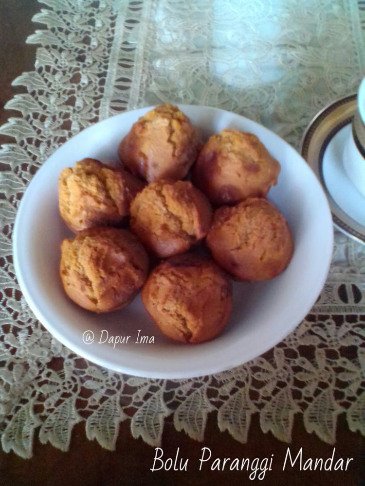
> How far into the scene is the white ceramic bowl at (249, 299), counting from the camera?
14.3 inches from the camera.
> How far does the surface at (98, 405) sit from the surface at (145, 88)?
The distance is about 10.8 inches.
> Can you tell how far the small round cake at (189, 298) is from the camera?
I'd say 12.8 inches.
